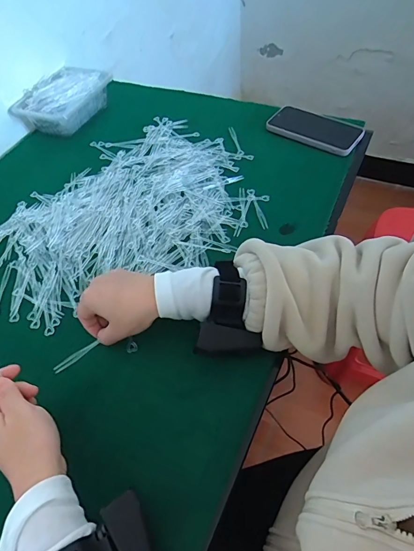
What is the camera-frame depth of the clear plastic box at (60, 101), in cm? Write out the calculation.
Edge pixels: (31, 128), (100, 70)
Physical span across the line of sight ≈ 17.7 cm
Span in the image = √((100 − 31)² + (128 − 70)²) = 90 px
Focal length ≈ 370 px
Distance = focal length × physical span ÷ span in the image = 370 × 17.7 ÷ 90 = 72.8 cm
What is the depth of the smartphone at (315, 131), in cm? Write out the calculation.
Edge pixels: (271, 117), (357, 144)
Physical span across the line of sight ≈ 15.9 cm
Span in the image = √((357 − 271)² + (144 − 117)²) = 90 px
Distance = focal length × physical span ÷ span in the image = 370 × 15.9 ÷ 90 = 65.4 cm
